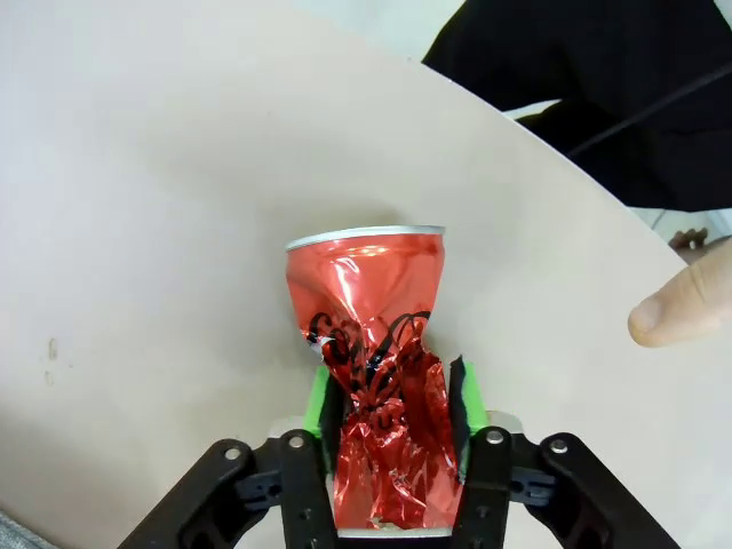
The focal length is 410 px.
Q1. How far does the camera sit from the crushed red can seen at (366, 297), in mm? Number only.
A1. 113

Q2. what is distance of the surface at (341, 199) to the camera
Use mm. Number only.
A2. 155

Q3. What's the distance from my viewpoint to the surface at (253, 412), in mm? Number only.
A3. 155

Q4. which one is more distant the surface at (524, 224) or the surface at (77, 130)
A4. surface at (524, 224)

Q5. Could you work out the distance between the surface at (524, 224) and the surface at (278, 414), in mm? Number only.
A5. 132

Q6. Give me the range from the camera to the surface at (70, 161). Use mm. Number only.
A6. 128

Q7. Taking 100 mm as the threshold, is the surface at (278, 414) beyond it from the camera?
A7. yes

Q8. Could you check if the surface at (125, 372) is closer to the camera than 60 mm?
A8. no

